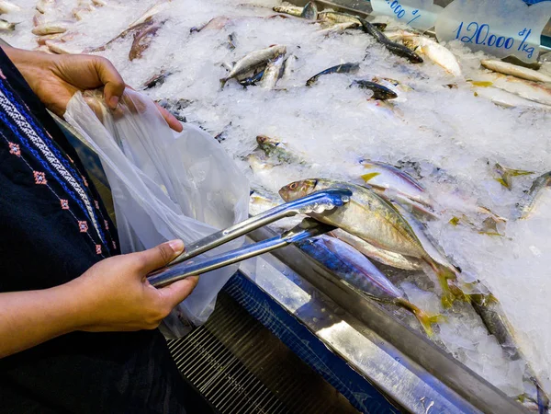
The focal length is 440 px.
Give me the range from the camera to the plastic bag at [163, 187]. (in m) Answer in JSON.
=> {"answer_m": 0.526}
